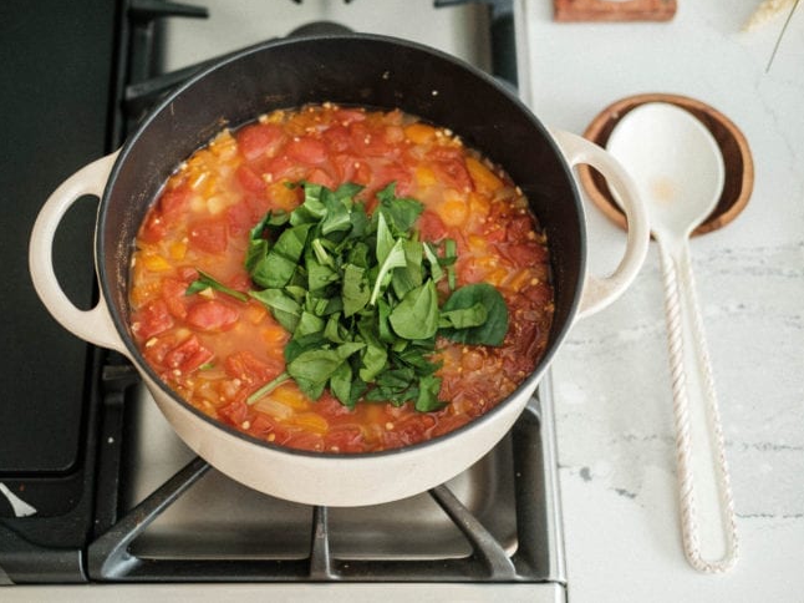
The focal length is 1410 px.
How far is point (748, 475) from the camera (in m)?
0.798
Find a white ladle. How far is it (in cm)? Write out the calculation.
Position in the image: (673, 218)
Edges: (662, 106), (715, 569)
Size in pixels = √((715 - 662)² + (569 - 106)²) = 466 px
Physical size ≈ 27.2 cm
Distance from the camera = focal length · physical size / size in pixels = 1410 · 27.2 / 466 = 82.3 cm
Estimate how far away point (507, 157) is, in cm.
81.5
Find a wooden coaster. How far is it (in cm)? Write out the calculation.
Position in the image: (713, 125)
Edges: (583, 136), (753, 170)
Size in pixels = √((753 - 583)² + (170 - 136)²) = 173 px
Physical size ≈ 10.6 cm
Distance from the camera = focal length · physical size / size in pixels = 1410 · 10.6 / 173 = 86.4 cm
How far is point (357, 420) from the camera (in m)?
0.759
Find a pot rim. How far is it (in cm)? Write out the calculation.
Position in the image: (304, 452)
Edges: (102, 202), (580, 295)
Size in pixels = √((580 - 102)² + (295 - 202)²) = 487 px
Physical size ≈ 23.4 cm
Distance from the camera = focal length · physical size / size in pixels = 1410 · 23.4 / 487 = 67.7 cm
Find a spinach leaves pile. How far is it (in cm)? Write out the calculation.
Position in the image: (365, 297)
Edges: (258, 224), (499, 344)
Size in pixels = √((499 - 258)² + (344 - 224)²) = 269 px
Physical size ≈ 14.6 cm
Distance from the camera = focal length · physical size / size in pixels = 1410 · 14.6 / 269 = 76.5 cm
